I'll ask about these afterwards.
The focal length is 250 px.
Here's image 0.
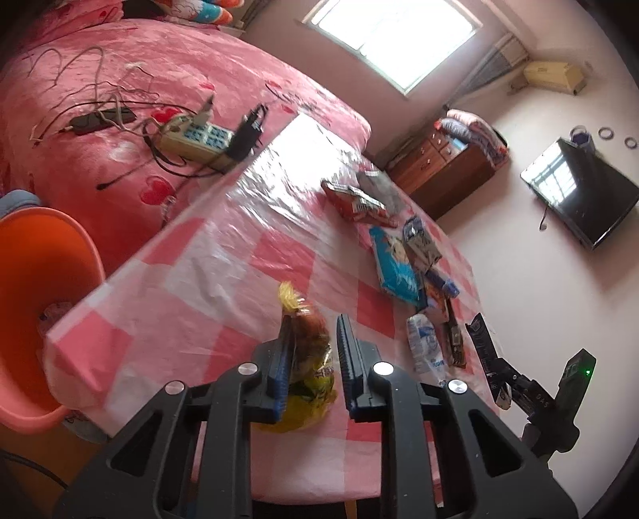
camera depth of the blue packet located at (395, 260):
27.9 cm.
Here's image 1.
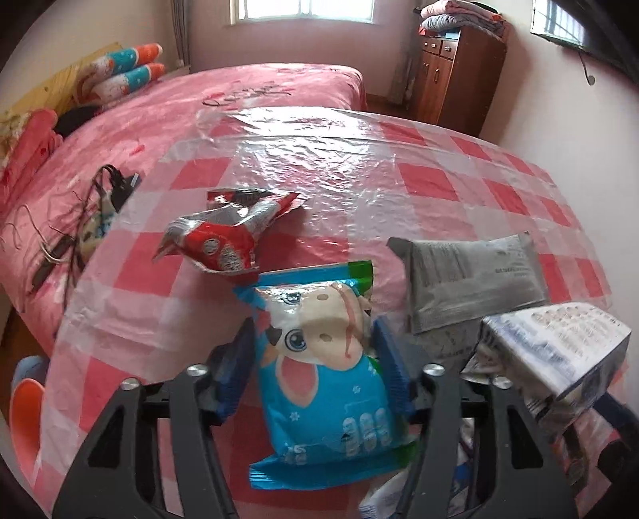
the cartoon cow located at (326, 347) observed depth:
9.1 cm.
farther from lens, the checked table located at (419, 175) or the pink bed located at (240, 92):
The pink bed.
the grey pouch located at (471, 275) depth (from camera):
11.3 cm.
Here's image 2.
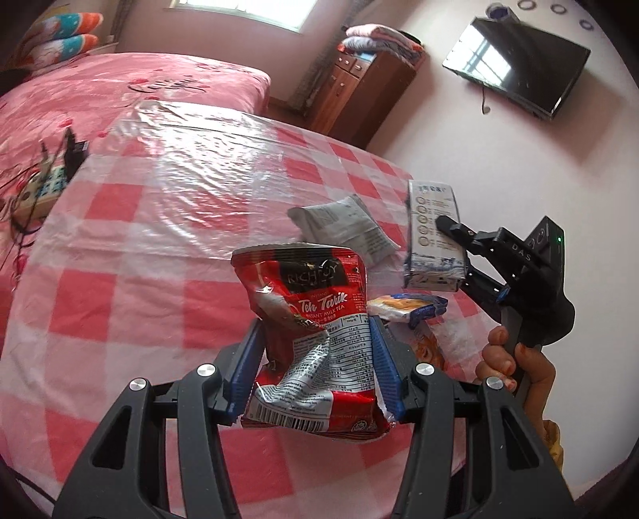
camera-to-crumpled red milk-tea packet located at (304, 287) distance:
10.8 cm.
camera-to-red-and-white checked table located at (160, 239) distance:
17.7 cm.
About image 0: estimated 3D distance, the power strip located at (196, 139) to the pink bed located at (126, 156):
12.4 cm.
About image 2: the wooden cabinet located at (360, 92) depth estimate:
127.2 cm.
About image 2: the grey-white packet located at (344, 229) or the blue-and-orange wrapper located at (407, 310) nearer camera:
The blue-and-orange wrapper.
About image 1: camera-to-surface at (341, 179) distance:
20.8 cm.
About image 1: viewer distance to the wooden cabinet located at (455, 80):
92.5 cm.
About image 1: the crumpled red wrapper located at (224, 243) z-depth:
10.3 cm.
